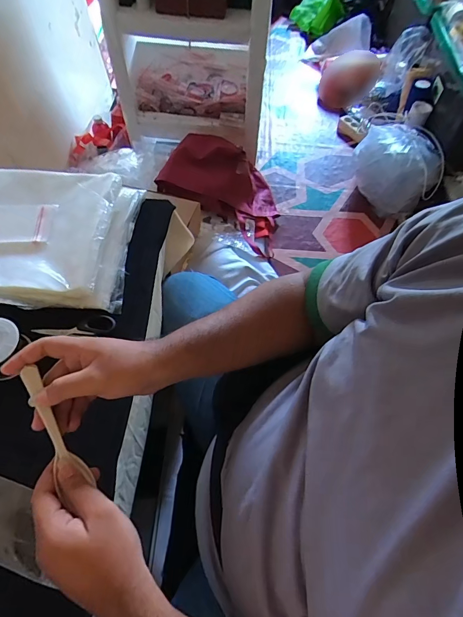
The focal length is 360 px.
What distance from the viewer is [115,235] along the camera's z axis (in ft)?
1.899

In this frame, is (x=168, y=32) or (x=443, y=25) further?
(x=443, y=25)

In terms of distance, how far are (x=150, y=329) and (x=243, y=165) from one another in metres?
0.825

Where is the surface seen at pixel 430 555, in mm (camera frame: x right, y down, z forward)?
(110, 137, 203)

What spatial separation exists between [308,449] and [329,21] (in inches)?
100.46

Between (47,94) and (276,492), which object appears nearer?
(276,492)

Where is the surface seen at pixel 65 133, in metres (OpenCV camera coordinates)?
(-0.778, -0.820, 1.704)

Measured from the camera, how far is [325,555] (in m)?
0.263

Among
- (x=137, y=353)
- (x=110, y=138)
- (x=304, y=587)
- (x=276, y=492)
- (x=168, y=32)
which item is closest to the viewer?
(x=304, y=587)

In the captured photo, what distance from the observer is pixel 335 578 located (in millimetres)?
248

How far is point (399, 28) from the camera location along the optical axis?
6.922 feet

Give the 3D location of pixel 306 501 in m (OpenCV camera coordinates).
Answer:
(0.061, 0.159, 0.299)

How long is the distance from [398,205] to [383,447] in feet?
4.232

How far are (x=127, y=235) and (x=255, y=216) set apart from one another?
80.5cm

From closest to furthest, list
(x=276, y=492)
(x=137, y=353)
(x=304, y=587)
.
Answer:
(x=304, y=587), (x=276, y=492), (x=137, y=353)

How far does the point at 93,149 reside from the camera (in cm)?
136.5

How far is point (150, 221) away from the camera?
2.096 ft

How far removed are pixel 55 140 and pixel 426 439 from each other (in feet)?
6.388

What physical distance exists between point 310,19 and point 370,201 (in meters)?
1.682

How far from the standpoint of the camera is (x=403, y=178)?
1296 millimetres

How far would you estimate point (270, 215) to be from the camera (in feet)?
4.467

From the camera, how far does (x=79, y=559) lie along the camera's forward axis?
11.45 inches

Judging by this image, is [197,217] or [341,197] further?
[341,197]
